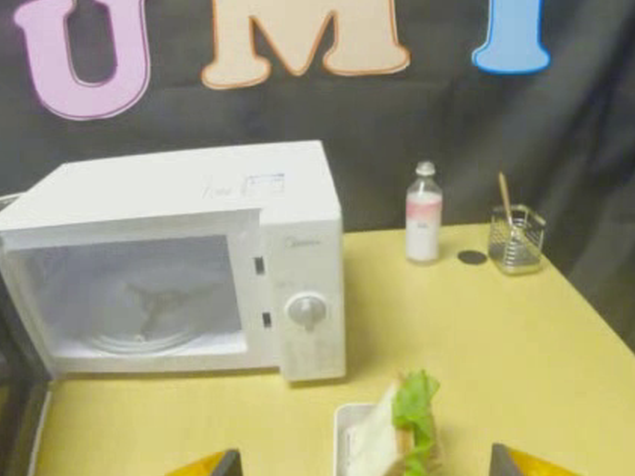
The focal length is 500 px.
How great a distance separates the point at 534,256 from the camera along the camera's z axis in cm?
76.7

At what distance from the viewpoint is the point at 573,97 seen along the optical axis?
31.41 inches

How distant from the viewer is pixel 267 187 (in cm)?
54.3

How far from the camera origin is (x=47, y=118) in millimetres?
816

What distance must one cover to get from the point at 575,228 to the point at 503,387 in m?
0.590

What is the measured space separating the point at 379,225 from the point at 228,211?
510mm

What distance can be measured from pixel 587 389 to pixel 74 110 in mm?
994

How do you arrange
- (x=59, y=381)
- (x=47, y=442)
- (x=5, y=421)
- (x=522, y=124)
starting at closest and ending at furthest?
(x=5, y=421)
(x=47, y=442)
(x=59, y=381)
(x=522, y=124)

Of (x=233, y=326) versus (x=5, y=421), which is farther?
(x=233, y=326)

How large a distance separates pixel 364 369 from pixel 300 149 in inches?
14.10

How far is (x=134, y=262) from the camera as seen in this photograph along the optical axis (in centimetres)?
75.6

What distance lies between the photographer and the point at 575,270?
1.012 meters

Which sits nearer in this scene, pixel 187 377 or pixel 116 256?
pixel 187 377

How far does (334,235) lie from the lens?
0.476m

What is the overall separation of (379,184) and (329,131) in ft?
0.494

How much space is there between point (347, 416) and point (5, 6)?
1.010 metres

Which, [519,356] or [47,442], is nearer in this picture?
[47,442]

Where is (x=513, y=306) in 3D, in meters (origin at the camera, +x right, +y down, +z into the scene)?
(0.300, 0.118, 0.692)

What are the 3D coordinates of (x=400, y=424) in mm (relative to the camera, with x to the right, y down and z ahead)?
(65, 171, 360)

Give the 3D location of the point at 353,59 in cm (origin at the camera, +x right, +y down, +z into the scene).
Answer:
(5.7, -35.2, 78.4)

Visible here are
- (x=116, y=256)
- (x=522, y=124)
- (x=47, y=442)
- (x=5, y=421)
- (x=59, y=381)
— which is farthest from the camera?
(x=522, y=124)

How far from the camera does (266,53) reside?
77.5 centimetres

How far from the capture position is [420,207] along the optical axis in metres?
0.786
